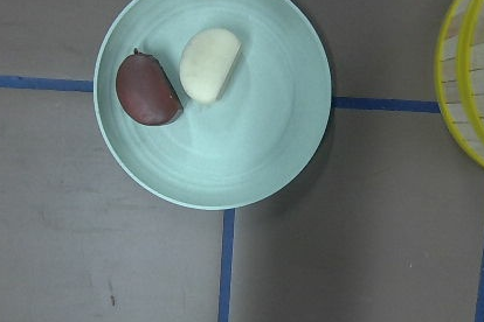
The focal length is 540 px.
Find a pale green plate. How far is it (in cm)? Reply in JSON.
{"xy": [235, 149], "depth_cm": 48.1}
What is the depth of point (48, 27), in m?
0.47
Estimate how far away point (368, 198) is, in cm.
49.1
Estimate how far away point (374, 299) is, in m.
0.50
